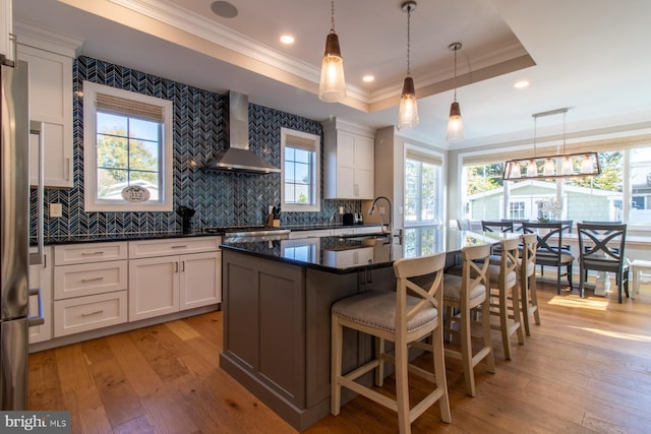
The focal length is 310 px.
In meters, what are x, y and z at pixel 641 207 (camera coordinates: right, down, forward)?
(4.82, -0.14, 4.80)

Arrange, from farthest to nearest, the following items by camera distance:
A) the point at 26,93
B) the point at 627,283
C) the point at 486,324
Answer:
the point at 627,283
the point at 486,324
the point at 26,93

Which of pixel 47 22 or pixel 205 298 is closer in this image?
pixel 47 22

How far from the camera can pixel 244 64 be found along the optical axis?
3111 millimetres

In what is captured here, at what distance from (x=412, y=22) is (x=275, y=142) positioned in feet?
7.57

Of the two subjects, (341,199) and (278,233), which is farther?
(341,199)

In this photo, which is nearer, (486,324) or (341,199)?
(486,324)

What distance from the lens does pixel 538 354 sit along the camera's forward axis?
2422 millimetres

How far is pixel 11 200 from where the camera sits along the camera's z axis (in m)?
1.01

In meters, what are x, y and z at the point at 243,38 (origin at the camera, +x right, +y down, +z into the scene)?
(-0.79, -1.72, 3.02)

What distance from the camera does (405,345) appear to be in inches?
55.9

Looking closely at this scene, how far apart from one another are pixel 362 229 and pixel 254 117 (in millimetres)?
2281

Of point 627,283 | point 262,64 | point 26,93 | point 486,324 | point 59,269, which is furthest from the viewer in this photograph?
point 627,283

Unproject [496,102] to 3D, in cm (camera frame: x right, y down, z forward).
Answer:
(226, -151, 414)

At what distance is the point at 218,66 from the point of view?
120 inches

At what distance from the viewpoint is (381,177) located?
5441mm

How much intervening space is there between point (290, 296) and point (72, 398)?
1468mm

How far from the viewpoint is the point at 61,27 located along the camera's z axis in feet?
7.99

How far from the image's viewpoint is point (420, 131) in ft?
18.2

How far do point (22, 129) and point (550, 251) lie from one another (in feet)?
17.0

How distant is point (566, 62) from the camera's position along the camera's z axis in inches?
120

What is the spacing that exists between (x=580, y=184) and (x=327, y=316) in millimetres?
5751

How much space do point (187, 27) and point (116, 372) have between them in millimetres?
2759
